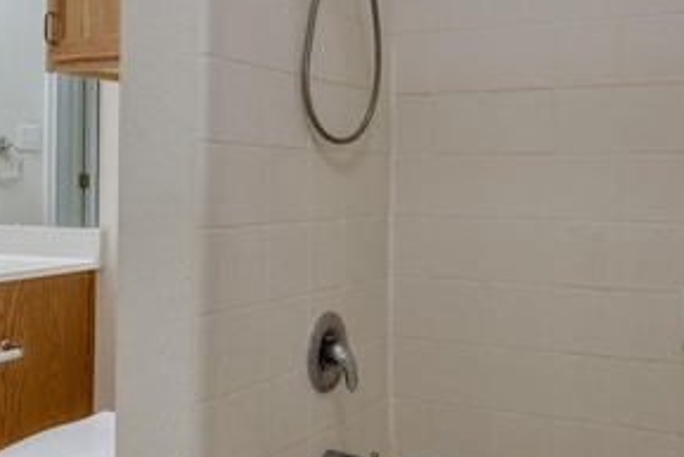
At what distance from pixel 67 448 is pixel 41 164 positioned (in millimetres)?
1124

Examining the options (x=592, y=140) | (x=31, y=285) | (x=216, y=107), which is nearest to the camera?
(x=216, y=107)

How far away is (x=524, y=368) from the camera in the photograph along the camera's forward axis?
179cm

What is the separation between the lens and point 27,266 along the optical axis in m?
2.74

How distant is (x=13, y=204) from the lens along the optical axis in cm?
300

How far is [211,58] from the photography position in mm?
1326

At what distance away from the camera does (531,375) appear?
1.78 metres

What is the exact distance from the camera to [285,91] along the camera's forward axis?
1.51m

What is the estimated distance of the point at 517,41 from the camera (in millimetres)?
1737

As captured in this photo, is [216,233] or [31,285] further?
[31,285]

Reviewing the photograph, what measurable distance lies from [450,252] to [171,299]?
2.33 feet

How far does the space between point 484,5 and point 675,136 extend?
51 centimetres

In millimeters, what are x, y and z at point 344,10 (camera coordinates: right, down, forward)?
(8, -452, 1693)

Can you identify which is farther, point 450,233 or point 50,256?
point 50,256

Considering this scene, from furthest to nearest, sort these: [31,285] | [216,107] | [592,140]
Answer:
[31,285] > [592,140] > [216,107]

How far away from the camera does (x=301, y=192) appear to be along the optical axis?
5.18ft

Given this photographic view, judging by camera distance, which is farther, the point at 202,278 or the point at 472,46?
the point at 472,46

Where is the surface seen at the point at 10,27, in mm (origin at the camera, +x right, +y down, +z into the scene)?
(-1147, -712, 3013)

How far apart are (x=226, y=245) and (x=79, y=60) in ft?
3.58

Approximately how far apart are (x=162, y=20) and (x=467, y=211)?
796 mm

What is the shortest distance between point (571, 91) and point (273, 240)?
701mm

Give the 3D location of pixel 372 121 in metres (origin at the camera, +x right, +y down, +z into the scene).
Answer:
(0.07, -0.24, 1.83)

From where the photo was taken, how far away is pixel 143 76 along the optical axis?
138 centimetres
